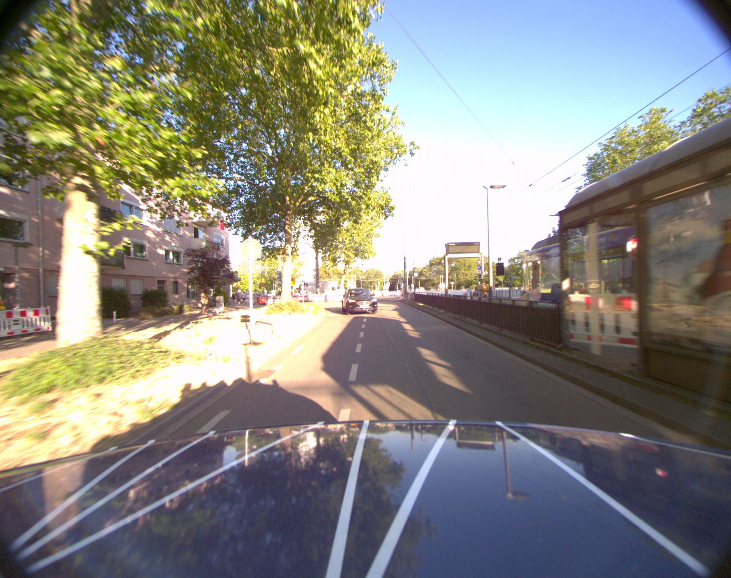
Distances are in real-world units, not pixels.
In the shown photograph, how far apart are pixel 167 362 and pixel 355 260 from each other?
2889cm

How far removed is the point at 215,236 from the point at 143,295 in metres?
12.8

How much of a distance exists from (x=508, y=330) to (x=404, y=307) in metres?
13.4

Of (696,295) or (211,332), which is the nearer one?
(696,295)

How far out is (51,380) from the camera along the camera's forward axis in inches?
137

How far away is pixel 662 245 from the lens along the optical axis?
10.0ft

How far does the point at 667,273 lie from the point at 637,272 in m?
0.42

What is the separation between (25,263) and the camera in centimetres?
1342

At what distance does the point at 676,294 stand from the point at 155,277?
28036 millimetres

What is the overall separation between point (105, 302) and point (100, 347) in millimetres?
15766

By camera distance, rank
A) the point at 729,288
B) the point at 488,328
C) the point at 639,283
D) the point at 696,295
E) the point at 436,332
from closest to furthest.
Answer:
the point at 729,288, the point at 696,295, the point at 639,283, the point at 488,328, the point at 436,332

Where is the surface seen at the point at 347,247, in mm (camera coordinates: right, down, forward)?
(-2340, -5240, 30533)

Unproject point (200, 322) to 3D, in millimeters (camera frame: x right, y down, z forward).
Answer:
(-8963, 1632, 13843)

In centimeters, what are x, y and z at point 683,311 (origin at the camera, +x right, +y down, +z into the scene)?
(353, 22, 286)

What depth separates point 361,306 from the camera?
14818 millimetres

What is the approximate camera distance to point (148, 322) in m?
14.6

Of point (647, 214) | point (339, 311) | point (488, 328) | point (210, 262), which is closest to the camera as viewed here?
point (647, 214)

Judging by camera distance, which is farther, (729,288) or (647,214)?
(647,214)

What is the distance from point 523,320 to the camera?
5979 millimetres

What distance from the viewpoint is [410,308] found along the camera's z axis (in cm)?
1911

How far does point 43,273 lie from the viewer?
46.4ft

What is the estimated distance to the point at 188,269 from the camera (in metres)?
25.2

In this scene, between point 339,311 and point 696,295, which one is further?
point 339,311
